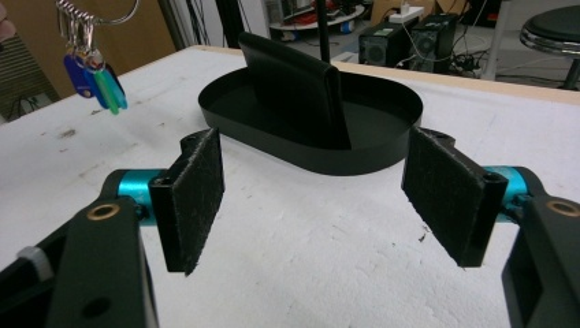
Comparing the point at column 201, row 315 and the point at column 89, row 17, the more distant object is the point at column 89, row 17.
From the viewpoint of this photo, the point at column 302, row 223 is two hundred thirty-eight millimetres away.
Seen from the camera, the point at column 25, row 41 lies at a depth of one thousand five hundred eighty millimetres.
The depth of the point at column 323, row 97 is two hundred fifty-five millimetres.
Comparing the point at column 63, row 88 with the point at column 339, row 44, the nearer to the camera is the point at column 63, row 88.
